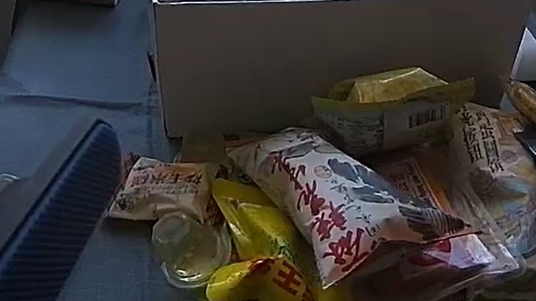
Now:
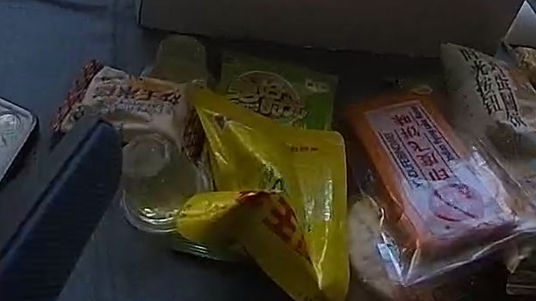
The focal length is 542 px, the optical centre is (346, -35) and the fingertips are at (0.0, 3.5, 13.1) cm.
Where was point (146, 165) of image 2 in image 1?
[175, 236]
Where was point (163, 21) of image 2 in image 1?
[181, 129]
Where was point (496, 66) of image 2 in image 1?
[482, 115]
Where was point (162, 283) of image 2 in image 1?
out of view
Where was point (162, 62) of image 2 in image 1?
[188, 149]
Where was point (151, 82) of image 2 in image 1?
[177, 167]
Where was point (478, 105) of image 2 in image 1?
[463, 155]
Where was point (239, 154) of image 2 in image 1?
[252, 229]
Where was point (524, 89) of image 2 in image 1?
[508, 134]
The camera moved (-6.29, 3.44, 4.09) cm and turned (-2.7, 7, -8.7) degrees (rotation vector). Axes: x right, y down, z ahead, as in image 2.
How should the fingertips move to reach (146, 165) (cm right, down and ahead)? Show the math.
Match in image 1: (175, 236)
Lens distortion: too large to triangulate
Estimated depth ≈ 22.1 cm
Right of the camera ≈ -9.1 cm
Down from the camera ≈ 9.1 cm
From the fingertips = (right, down, depth) - fingertips = (-9.1, 9.1, 22.1) - (0.0, 3.5, 13.1) = (-9.1, 5.6, 9.0) cm
Is that point where the fingertips would close? no
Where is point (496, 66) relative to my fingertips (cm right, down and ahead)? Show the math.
Match in image 1: (482, 115)
Lens distortion: small
Corrected for the turn = (482, 115) rotated by (2.7, -7, 8.7) degrees = (391, 98)
Parallax in x = 391 - 496 = -105 px
Pixels from centre = 391 - 346 = 45 px
Depth = (focal length * move right - pixels from centre * move ahead) / parallax = (542 * (-6.29) - 45 * 4.09) / (-105) = (-3409.18 - 184.05) / (-105) = -3593.23 / (-105) = 34.2 cm
Right of the camera ≈ 9.8 cm
Down from the camera ≈ 6.6 cm
From the fingertips = (right, down, depth) - fingertips = (9.8, 6.6, 34.2) - (0.0, 3.5, 13.1) = (9.8, 3.1, 21.1) cm
Is that point where the fingertips would close? no
